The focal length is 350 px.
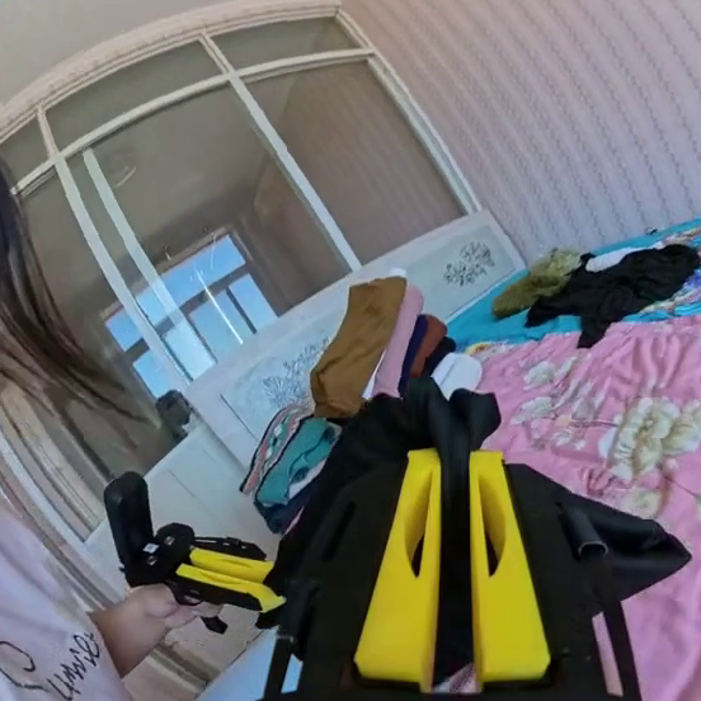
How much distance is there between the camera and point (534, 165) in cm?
177.4

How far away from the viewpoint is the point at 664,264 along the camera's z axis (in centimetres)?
78.3

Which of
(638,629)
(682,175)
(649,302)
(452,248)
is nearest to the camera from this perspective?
(638,629)

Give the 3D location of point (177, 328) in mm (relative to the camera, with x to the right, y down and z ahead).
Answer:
(-781, -131, 1578)

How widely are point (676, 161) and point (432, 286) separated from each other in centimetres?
139.2

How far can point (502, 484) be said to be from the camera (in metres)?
0.086

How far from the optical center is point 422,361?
0.858 m

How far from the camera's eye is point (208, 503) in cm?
146.8

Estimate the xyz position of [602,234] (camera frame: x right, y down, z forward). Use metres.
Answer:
(1.304, -0.732, 1.623)

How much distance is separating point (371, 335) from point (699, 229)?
1.450 m

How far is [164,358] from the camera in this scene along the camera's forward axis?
4.866 feet

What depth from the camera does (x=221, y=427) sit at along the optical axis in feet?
4.723

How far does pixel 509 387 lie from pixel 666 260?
2.218ft

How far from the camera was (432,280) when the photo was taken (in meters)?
1.883

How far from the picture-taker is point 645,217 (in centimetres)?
137.3

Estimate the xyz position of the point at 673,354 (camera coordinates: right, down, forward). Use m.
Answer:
(0.568, -0.032, 0.470)

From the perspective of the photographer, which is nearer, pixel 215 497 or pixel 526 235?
pixel 215 497

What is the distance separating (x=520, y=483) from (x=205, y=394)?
5.012 ft

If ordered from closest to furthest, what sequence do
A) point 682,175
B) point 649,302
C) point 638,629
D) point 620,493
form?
1. point 638,629
2. point 620,493
3. point 649,302
4. point 682,175

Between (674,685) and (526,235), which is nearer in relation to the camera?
(674,685)

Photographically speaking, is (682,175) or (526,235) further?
(526,235)

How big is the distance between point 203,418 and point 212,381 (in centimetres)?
15.3

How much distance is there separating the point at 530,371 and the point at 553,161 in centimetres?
155.4
